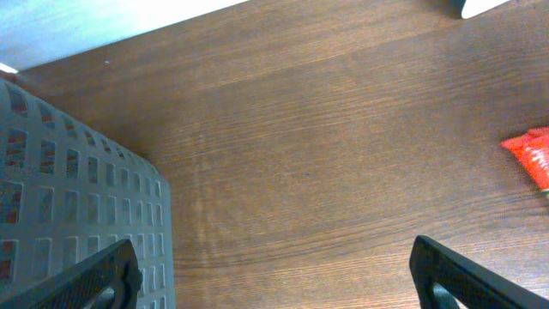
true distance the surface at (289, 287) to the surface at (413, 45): 373 mm
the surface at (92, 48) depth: 519 mm
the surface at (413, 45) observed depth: 394 mm
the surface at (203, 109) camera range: 437 mm
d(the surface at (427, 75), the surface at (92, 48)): 579 mm
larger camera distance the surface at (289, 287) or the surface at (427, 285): the surface at (289, 287)
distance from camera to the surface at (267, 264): 360 mm
